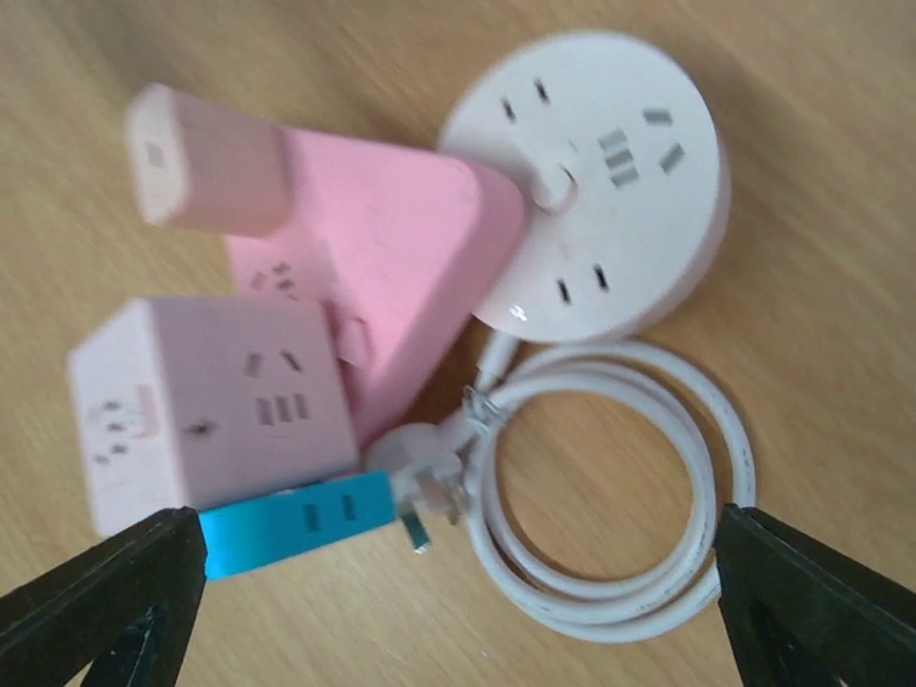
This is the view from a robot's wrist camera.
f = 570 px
Operator: In a left-right flipped copy of this picture, which side would the white round socket at (596,122) be on relative to the plug at (424,468), right or left?
Robot: left
Operator: Starting your eye at the plug at (424,468) in the image and moving it to the pale pink cube socket at (211,404), does your gaze move left or right?
Robot: left
Operator: To list the pale pink cube socket at (211,404) ahead of the white round socket at (596,122) when naming things across the image from one edge to the other, which edge, left or right, do you begin at?
Robot: left
